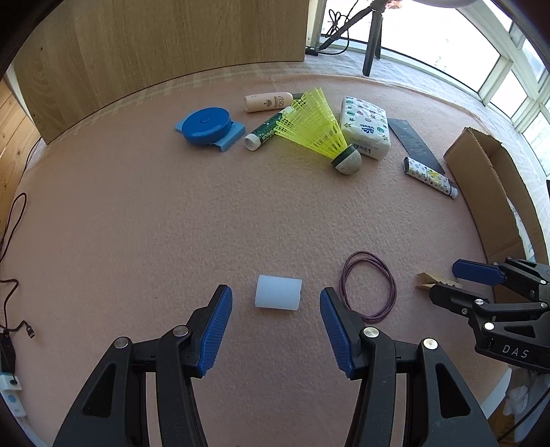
Rebuilding this photo as paper cutout layers, should the small white cylinder seen at (275, 292) be placed behind the beige bottle seen at (279, 100)? No.
Scanning the photo from top to bottom, do you reach the beige bottle seen at (279, 100) after the small white cylinder seen at (275, 292)? No.
Moving straight from the camera at a steady speed, which of the small white cylinder seen at (275, 292) or the beige bottle seen at (279, 100) would be reached sooner? The small white cylinder.
